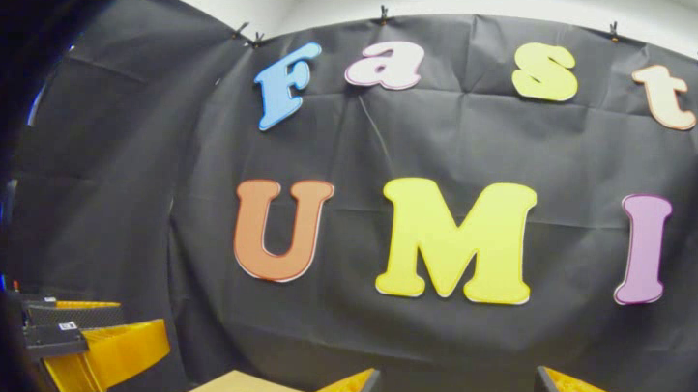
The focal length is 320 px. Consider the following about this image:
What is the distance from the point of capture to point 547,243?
57.2 centimetres

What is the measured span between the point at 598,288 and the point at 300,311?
2.383ft

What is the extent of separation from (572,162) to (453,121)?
13.34 inches

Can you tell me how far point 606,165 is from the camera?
23.17 inches

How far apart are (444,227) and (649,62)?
107.5 cm

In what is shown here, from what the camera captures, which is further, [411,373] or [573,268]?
[411,373]

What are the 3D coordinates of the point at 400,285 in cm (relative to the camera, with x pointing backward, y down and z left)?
(-66.4, 22.8, -11.2)

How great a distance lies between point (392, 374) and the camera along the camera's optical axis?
23.95 inches

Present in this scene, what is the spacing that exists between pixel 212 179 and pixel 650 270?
1.350 meters

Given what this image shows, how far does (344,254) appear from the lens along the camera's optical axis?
73.9cm

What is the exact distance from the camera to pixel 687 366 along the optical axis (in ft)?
0.990

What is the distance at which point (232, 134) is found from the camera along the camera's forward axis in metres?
1.080

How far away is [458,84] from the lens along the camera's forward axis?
831 mm

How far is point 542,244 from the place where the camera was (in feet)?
1.888

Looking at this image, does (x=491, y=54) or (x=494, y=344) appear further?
(x=491, y=54)

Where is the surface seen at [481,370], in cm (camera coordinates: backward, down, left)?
(-53.8, 44.1, -27.2)

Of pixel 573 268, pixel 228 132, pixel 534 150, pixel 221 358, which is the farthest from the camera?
pixel 228 132

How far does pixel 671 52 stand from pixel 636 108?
1.832ft

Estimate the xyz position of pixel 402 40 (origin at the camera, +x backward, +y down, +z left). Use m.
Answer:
(-0.984, -0.643, -0.132)

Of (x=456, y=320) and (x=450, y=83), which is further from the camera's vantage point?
(x=450, y=83)

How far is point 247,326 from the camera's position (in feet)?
2.518

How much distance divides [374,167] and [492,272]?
0.417 meters

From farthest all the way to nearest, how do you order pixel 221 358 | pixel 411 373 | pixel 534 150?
pixel 221 358
pixel 534 150
pixel 411 373
